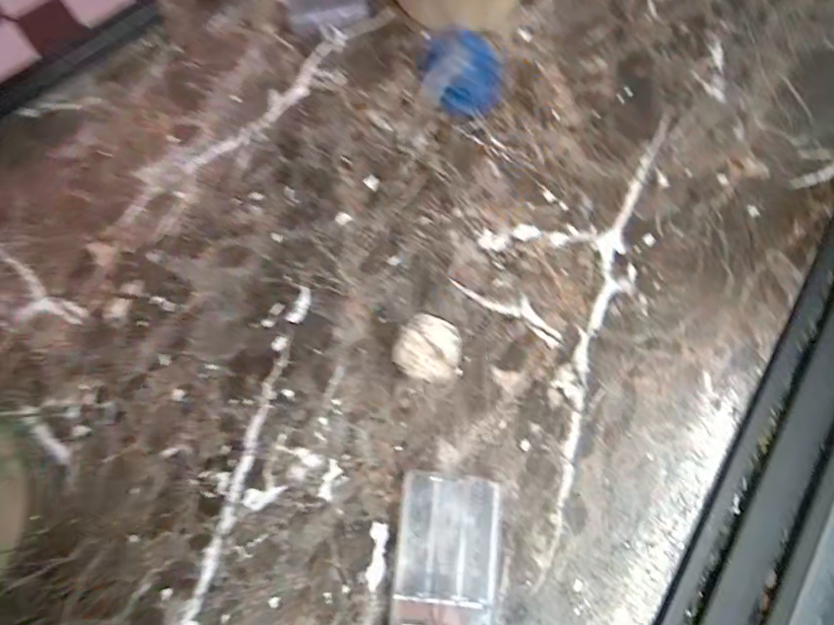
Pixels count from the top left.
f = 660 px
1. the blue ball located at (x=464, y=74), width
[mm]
Approx. 63 mm.
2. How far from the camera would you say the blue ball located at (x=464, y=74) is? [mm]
Approx. 441 mm.
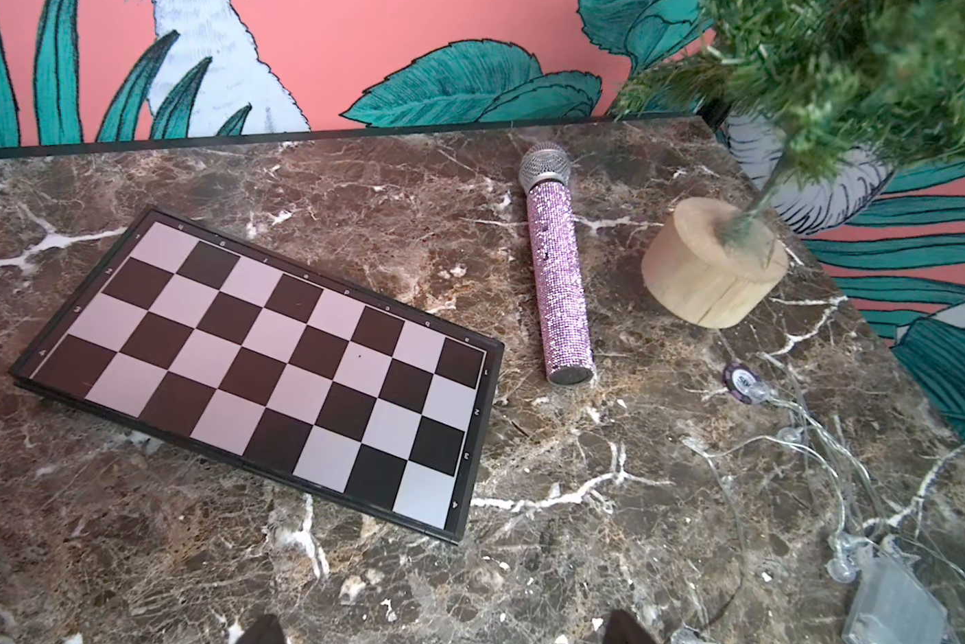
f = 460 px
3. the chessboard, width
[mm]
Approx. 144 mm.
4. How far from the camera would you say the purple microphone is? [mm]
Approx. 443 mm.
